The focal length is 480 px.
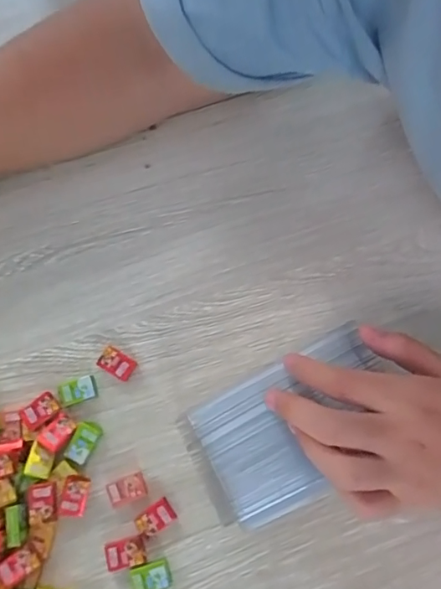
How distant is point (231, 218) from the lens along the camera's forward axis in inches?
15.34

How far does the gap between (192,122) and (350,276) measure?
185mm

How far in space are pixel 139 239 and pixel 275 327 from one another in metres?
0.130

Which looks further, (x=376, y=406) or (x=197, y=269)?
(x=197, y=269)

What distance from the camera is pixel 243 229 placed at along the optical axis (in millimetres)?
388

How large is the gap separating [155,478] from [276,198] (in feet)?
0.774

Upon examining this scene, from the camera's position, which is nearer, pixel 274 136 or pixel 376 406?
pixel 376 406

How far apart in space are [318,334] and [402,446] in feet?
0.374

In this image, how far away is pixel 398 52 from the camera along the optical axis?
287 mm

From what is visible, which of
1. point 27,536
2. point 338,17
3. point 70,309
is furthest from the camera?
point 70,309

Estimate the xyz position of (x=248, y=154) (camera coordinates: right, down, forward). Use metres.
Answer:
(0.024, -0.116, 0.398)

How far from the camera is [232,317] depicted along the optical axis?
37.3 cm

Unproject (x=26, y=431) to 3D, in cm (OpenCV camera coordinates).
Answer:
(-14.2, 10.0, 35.3)

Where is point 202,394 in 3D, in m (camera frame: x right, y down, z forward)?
(-0.013, 0.075, 0.361)

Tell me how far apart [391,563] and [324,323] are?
0.171 metres

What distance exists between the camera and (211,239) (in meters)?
0.387

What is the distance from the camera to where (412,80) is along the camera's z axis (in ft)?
0.957

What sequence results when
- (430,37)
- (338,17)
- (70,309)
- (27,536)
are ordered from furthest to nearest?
1. (70,309)
2. (27,536)
3. (338,17)
4. (430,37)

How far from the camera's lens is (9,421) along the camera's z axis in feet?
1.168

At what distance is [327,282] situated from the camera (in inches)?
14.77

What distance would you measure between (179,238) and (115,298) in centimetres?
7.0

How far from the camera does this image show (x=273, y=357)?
36.5 centimetres

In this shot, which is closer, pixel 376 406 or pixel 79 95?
pixel 376 406
